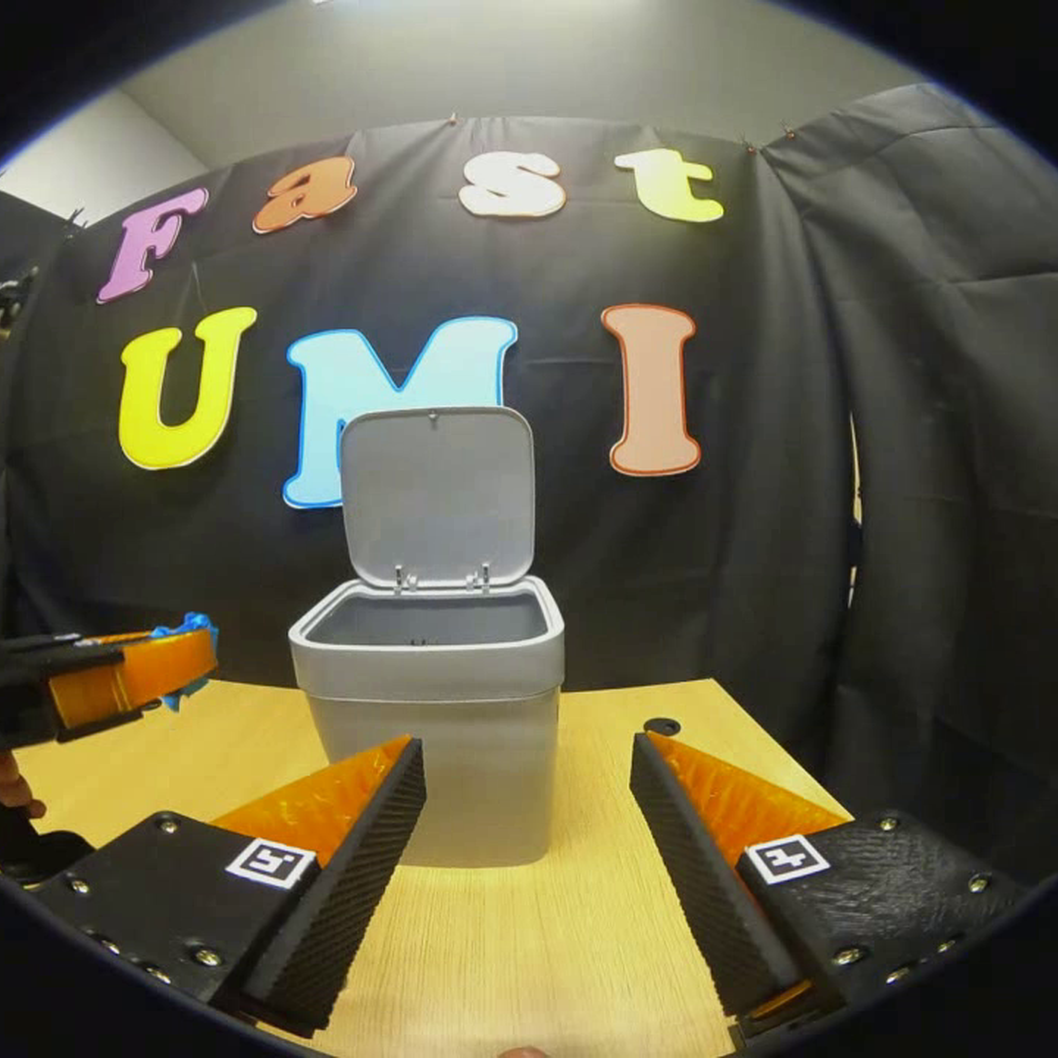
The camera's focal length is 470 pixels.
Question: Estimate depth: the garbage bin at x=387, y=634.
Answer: Approximately 46.6cm.

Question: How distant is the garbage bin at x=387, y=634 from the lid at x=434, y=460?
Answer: Approximately 20.9cm.

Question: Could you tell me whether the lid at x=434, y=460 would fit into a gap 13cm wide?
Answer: No.

